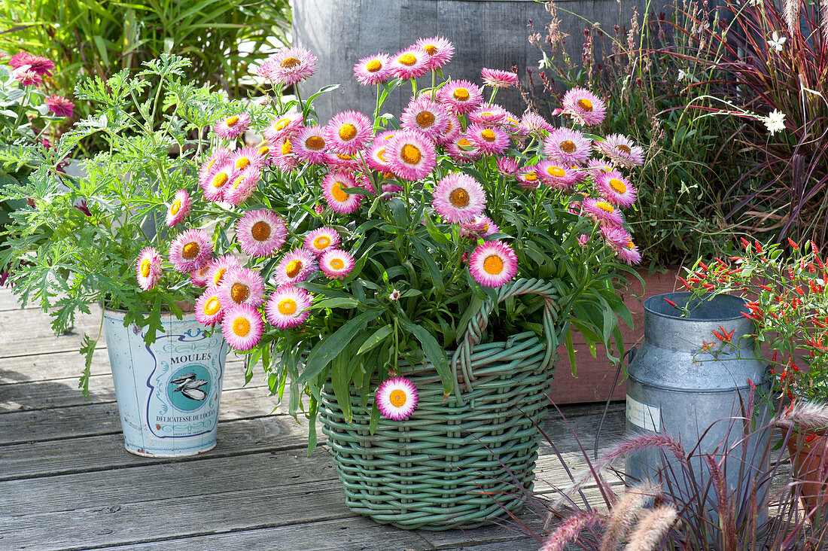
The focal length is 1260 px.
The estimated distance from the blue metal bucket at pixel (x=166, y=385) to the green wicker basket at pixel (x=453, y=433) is 1.4 feet.
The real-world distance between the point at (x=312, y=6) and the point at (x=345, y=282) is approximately 2.4 feet.
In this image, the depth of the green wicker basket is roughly 4.6 feet.
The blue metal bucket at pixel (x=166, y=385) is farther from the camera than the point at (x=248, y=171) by 0.9 feet.
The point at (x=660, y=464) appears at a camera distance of 4.6 feet.
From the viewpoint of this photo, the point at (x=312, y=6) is 6.4 feet away.
